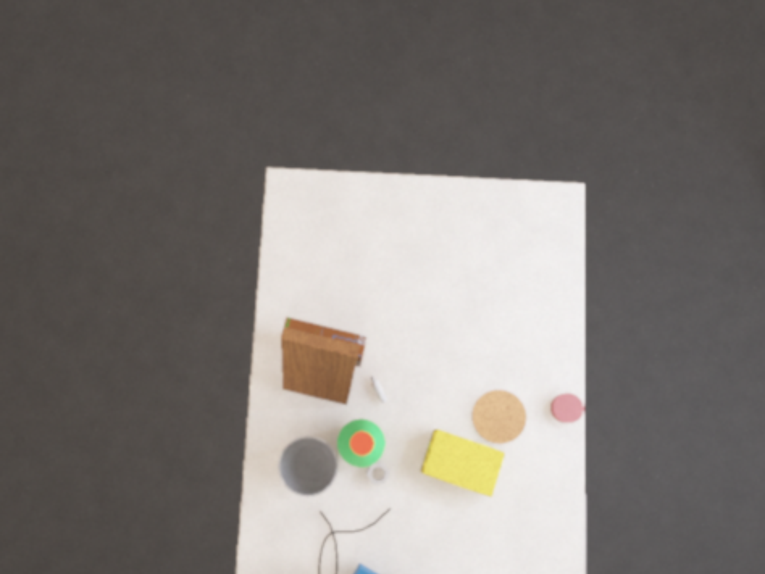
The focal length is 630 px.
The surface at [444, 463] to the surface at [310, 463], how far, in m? 0.21
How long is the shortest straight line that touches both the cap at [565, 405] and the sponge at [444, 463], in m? 0.10
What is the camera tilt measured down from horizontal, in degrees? 76
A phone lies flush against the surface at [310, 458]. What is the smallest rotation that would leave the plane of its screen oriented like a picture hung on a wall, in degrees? 90
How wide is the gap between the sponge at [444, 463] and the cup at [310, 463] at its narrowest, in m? 0.14
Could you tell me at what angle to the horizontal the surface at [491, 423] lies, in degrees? 0
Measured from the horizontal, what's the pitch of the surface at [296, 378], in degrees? 70
